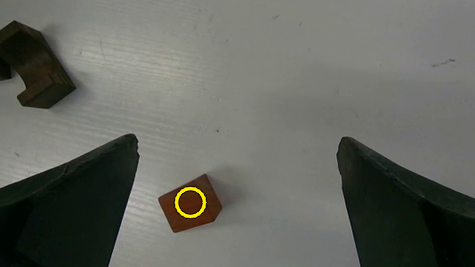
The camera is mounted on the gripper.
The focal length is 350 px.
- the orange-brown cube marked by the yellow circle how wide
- About 0.042 m
